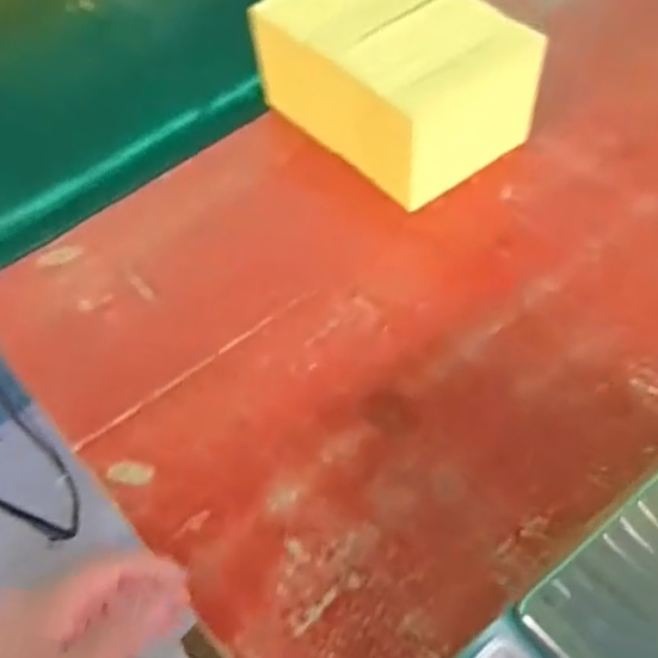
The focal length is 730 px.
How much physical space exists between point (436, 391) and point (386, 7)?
37.7 cm

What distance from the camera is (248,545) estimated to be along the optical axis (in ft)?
1.814

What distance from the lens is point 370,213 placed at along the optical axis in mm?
734

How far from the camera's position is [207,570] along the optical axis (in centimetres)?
54.0

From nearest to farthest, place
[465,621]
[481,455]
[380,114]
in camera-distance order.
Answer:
[465,621], [481,455], [380,114]

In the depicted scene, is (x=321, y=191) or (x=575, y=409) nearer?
(x=575, y=409)

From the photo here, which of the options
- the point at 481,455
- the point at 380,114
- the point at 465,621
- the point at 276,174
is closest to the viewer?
the point at 465,621

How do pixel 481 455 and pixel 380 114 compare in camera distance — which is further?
pixel 380 114

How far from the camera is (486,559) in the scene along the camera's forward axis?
0.542m

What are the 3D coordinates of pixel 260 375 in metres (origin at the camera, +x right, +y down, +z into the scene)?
(-0.062, 0.044, 0.647)

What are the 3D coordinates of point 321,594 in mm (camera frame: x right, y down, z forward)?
(-6, 200, 531)

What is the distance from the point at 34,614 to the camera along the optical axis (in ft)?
1.049

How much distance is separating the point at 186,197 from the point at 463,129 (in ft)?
0.923

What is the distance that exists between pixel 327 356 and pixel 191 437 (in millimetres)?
140

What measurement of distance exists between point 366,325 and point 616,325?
219mm

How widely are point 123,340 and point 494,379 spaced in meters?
0.335

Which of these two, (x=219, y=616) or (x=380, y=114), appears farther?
(x=380, y=114)

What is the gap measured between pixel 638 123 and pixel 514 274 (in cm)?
24.1

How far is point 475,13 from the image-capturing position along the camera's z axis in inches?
28.49

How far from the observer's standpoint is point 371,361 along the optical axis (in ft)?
2.124

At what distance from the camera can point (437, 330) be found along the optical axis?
65.9 cm

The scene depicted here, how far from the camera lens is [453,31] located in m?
0.715

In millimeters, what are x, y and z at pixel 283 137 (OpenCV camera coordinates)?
(-49, -195, 787)
